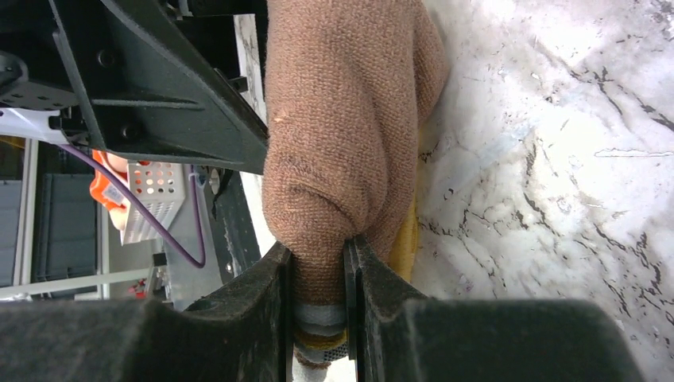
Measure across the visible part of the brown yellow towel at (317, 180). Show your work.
Actual span ≈ 5.9 cm
Edges: (264, 179), (414, 183)
Span in pixels = √((414 - 264)² + (183 - 179)²) = 150 px
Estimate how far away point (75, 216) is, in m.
1.84
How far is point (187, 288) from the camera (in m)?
0.59
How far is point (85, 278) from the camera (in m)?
1.75
